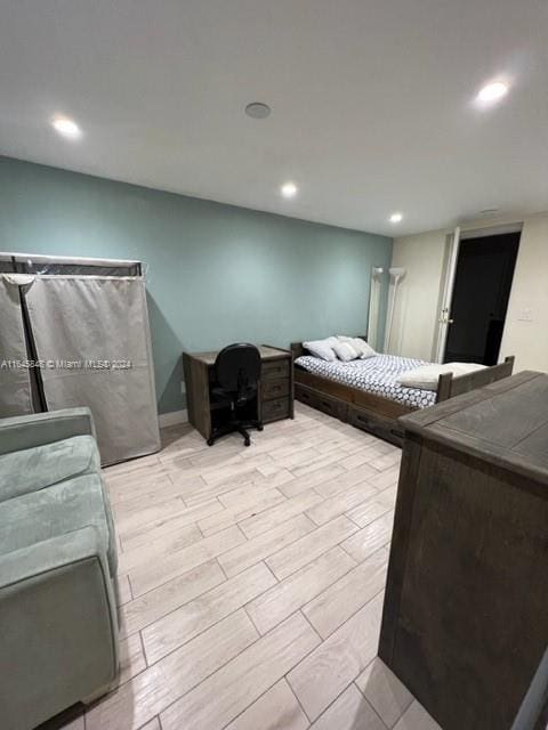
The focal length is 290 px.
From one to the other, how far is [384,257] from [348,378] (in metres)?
2.61

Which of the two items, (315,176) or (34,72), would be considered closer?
(34,72)

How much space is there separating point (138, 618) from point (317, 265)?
389 cm

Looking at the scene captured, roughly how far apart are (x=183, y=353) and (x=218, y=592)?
2253 mm

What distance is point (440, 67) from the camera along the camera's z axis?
1.27m

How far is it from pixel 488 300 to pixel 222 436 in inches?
175

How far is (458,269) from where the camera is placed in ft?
14.9

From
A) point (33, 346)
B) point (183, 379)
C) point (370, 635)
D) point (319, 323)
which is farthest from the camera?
point (319, 323)

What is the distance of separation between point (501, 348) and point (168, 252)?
13.6 ft

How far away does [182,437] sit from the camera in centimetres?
294

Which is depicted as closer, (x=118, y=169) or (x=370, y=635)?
(x=370, y=635)

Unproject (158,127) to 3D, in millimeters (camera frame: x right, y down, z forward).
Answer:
(-695, -1428, 1736)

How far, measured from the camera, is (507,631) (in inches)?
29.9

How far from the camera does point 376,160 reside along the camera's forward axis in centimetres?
212

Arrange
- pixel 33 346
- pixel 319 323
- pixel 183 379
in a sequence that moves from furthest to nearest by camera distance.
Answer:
pixel 319 323 → pixel 183 379 → pixel 33 346

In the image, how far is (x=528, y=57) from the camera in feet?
3.97

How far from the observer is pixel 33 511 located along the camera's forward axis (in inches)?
48.4

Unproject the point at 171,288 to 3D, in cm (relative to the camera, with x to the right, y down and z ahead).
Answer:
(-104, -78, 294)

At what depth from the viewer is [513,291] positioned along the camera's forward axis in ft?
11.6

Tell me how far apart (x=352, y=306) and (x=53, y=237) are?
373 cm

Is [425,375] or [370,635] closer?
[370,635]

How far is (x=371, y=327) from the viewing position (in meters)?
4.88

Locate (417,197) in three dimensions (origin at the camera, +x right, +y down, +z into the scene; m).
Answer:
(1.43, -1.67, 2.89)
